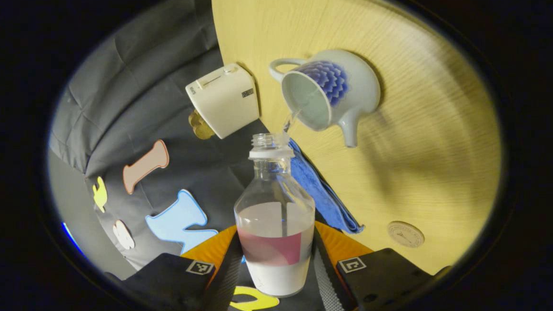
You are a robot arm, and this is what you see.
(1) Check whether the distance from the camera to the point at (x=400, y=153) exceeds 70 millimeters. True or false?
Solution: true
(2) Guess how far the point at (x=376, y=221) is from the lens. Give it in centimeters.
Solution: 27.9 centimeters
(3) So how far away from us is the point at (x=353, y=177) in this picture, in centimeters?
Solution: 28.1 centimeters
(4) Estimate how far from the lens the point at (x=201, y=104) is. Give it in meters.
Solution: 0.300 meters
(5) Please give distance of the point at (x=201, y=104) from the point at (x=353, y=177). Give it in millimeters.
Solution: 380 millimeters
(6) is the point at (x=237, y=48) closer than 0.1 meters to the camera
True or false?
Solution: false
